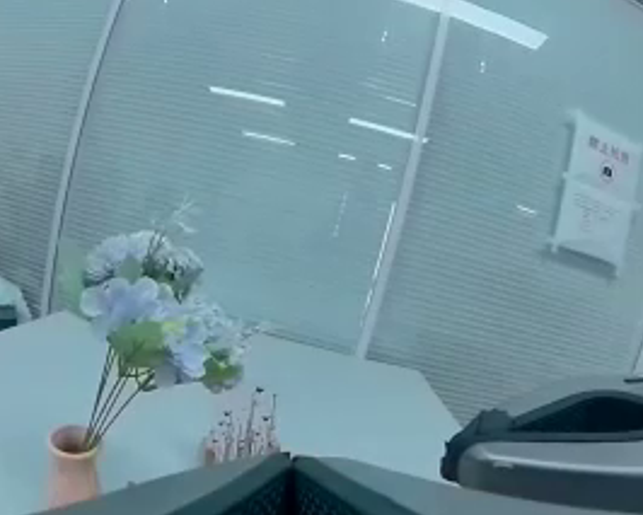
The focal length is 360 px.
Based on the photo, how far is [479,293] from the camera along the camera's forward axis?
1.16m

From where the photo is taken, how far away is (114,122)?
1.09m

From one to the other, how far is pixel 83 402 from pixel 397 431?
1.936 ft

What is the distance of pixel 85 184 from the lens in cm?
110.2

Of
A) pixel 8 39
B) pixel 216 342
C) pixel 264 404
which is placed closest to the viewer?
pixel 216 342

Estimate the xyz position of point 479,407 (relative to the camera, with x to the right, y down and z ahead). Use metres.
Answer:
(0.559, 0.522, 1.176)

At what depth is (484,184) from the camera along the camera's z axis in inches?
44.71

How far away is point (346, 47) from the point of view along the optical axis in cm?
109.2

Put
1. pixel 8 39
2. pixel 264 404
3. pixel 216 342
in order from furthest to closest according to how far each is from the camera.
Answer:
pixel 8 39
pixel 264 404
pixel 216 342

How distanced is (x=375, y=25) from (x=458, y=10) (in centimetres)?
30.3

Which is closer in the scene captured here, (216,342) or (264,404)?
(216,342)

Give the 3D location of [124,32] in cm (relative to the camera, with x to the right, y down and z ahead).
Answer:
(-68.5, -80.4, 107.3)

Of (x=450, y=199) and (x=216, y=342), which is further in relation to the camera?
(x=450, y=199)

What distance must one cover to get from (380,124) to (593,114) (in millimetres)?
817

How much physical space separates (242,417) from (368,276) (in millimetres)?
752

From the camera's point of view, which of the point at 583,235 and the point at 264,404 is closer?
the point at 264,404

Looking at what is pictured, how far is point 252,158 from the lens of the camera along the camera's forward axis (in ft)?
3.64

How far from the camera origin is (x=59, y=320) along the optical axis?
73.6cm

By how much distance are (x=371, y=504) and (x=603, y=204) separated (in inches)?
59.27

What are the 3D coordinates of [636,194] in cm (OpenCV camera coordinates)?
(120.5, -24.4, 115.5)

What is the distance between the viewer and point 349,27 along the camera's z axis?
108.8cm

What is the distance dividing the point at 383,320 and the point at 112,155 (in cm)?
105.4

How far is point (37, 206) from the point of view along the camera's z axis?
111.1cm
